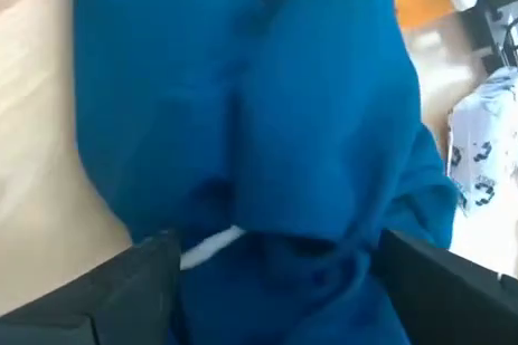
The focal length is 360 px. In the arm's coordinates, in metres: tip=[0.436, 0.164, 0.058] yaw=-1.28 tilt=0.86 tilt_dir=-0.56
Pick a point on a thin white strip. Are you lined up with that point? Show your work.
Thin white strip: at (212, 248)
Spot straight below the gripper: (272, 250)
Error right in the image ≈ -0.008 m
Error up in the image ≈ 0.001 m
Image right, in the arm's axes = (cos(yaw), sin(yaw)) = (cos(-1.28), sin(-1.28)) = (0.287, -0.958)
Image up, in the arm's axes = (-sin(yaw), cos(yaw)) = (0.958, 0.287)
Move = error right × image right + error up × image up = -0.008 × (0.287, -0.958) + 0.001 × (0.958, 0.287) = (-0.001, 0.008) m
New position = tip + move = (0.436, 0.164) + (-0.001, 0.008) = (0.435, 0.172) m
Length of the move = √((-0.001)² + 0.008²) = 0.008 m
Lined up (within 0.02 m)? 0.008 < 0.02, so yes
